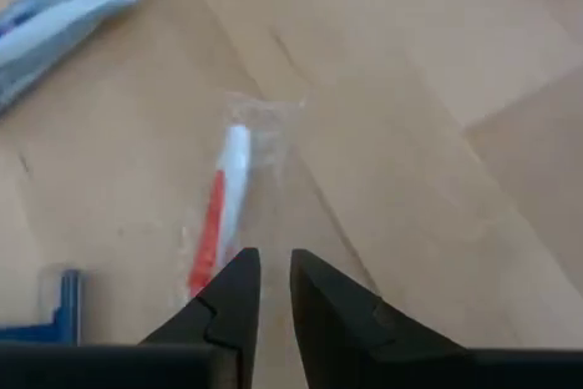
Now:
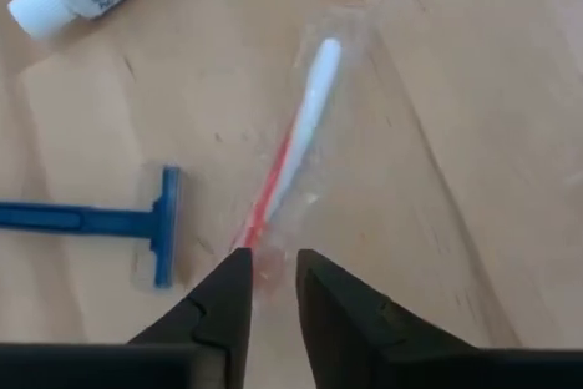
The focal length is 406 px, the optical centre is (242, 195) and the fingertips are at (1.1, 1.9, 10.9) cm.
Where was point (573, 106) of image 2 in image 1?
[462, 163]
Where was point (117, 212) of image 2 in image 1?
[14, 328]
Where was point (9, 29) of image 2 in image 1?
out of view
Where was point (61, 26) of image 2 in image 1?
out of view
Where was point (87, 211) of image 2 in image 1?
out of view
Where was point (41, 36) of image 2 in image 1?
out of view
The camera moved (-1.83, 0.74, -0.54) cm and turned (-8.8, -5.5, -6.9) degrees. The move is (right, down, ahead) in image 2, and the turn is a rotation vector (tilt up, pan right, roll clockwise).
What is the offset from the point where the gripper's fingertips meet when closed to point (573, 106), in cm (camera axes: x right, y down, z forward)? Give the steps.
Same point in image 1: (462, 163)
Lens distortion: small
Corrected for the turn = (462, 163) rotated by (8.8, 5.5, 6.9) degrees = (527, 127)
Parallax in x = 527 - 573 = -46 px
Pixels from centre = 527 - 242 = 285 px
Depth = (focal length × move right - pixels from centre × move ahead) / parallax = (406 × (-1.83) - 285 × (-0.54)) / (-46) = (-742.98 - (-153.9)) / (-46) = -589.08 / (-46) = 12.8 cm
Right of the camera ≈ 10.6 cm
Down from the camera ≈ -2.8 cm
Offset = (right, down, depth) - fingertips = (10.6, -2.8, 12.8) - (1.1, 1.9, 10.9) = (9.5, -4.7, 1.9) cm
Is that point where the fingertips would close? no
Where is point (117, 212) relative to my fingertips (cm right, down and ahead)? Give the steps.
Same point in image 1: (14, 328)
Lens distortion: small
Corrected for the turn = (14, 328) rotated by (8.8, 5.5, 6.9) degrees = (59, 234)
Parallax in x = 59 - 117 = -58 px
Pixels from centre = 59 - 242 = -183 px
Depth = (focal length × move right - pixels from centre × move ahead) / parallax = (406 × (-1.83) - (-183) × (-0.54)) / (-58) = (-742.98 - 98.82) / (-58) = -841.8 / (-58) = 14.5 cm
Right of the camera = (x - centre x) × depth / focal length = (117 - 242) × 14.5 / 406 = -4.5 cm
Down from the camera = (y - centre y) × depth / focal length = (212 - 195) × 14.5 / 406 = 0.6 cm
Offset = (right, down, depth) - fingertips = (-4.5, 0.6, 14.5) - (1.1, 1.9, 10.9) = (-5.6, -1.3, 3.6) cm
Is that point where the fingertips would close? no
